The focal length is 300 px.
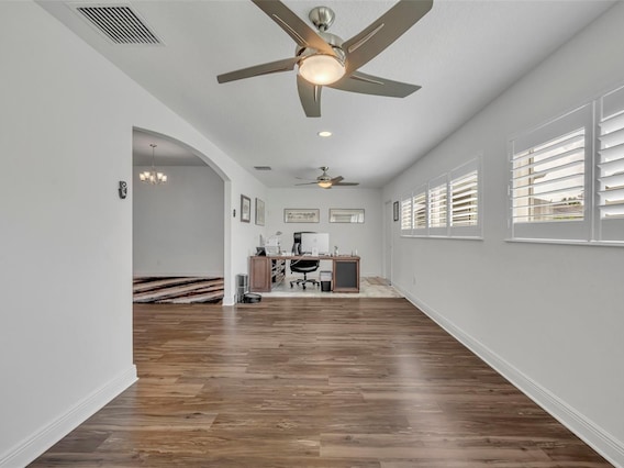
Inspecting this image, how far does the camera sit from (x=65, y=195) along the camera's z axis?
73.2 inches

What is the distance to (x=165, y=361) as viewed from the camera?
2.80 metres

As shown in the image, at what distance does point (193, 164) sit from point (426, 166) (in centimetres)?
523

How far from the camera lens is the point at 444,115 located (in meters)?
3.02

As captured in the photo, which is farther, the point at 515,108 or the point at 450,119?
the point at 450,119

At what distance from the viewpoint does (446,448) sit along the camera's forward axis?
1622 millimetres

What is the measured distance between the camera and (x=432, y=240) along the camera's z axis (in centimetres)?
428

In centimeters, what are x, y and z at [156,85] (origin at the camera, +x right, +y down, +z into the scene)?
(-129, -124, 254)

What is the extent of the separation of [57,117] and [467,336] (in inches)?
150

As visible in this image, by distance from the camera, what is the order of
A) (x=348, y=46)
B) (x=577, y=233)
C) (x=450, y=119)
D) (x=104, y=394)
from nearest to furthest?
(x=348, y=46), (x=577, y=233), (x=104, y=394), (x=450, y=119)

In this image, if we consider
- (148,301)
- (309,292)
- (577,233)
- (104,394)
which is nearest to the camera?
(577,233)

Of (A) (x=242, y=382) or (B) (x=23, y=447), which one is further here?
(A) (x=242, y=382)

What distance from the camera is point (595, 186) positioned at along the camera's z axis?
1.60 m

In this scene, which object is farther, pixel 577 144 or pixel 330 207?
pixel 330 207

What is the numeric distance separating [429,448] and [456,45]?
2.44 metres

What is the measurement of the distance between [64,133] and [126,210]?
709mm

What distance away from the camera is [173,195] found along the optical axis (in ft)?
24.6

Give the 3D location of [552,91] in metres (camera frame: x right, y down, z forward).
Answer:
(1.64, -0.97, 1.96)

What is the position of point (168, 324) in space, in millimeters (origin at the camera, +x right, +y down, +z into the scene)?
(-1841, 1171, 3922)

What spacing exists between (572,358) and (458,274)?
165cm

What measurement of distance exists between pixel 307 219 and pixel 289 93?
224 inches

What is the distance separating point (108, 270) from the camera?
2225 mm

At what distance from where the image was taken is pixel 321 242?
651 cm
